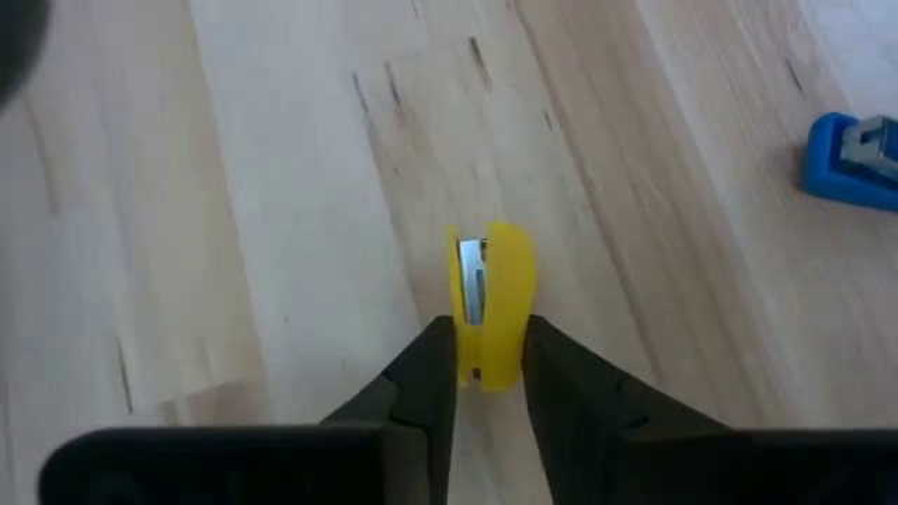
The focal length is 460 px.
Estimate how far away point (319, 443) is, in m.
0.035
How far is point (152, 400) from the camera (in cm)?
12.1
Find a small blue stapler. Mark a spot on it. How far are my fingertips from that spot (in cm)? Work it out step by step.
Where the fingertips would meet: at (494, 336), depth ≈ 11.0 cm
Small blue stapler: at (852, 145), depth ≈ 10.6 cm
Ahead = object depth − fingertip depth = 10.6 − 11.0 = -0.4 cm
Right of the fingertips ≈ 8.4 cm
Down from the fingertips ≈ -4.5 cm
Distance = √(ahead² + right² + down²) = √((-0.4)² + 8.4² + (-4.5)²) = 9.5 cm
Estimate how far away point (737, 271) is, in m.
0.119
